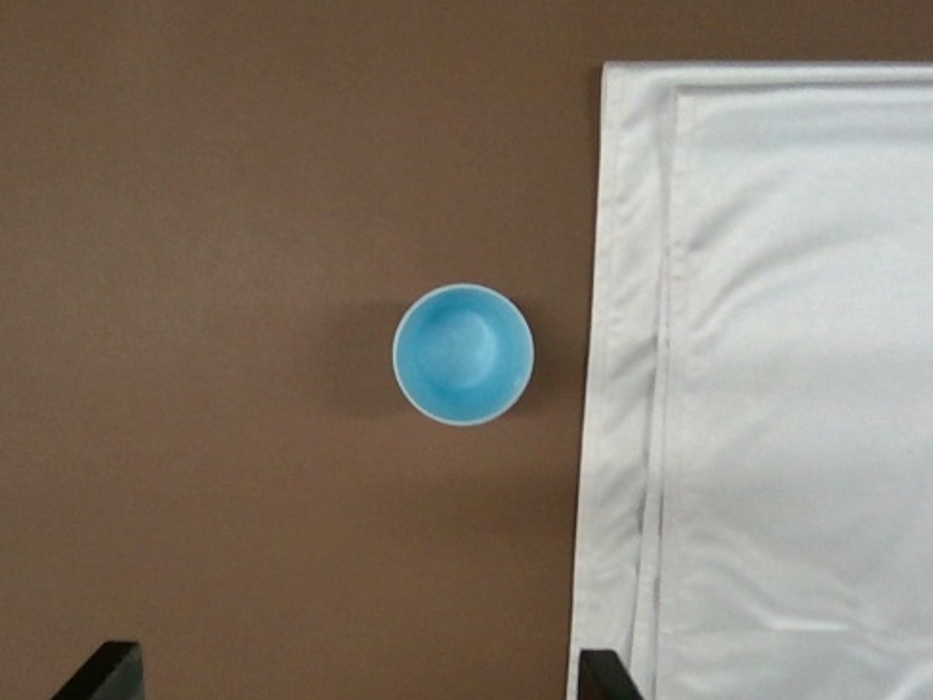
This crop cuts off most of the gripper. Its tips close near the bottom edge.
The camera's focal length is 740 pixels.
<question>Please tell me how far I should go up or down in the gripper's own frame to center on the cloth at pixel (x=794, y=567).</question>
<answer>Down 3.0 in</answer>
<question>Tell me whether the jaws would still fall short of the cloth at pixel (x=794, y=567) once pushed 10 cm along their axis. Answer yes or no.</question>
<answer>Yes</answer>
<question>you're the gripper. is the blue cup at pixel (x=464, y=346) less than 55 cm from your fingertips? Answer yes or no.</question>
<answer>Yes</answer>
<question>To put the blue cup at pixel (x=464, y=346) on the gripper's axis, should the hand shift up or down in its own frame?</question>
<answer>Up</answer>
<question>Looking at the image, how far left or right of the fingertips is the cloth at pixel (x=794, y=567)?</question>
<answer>Right 10.6 in</answer>
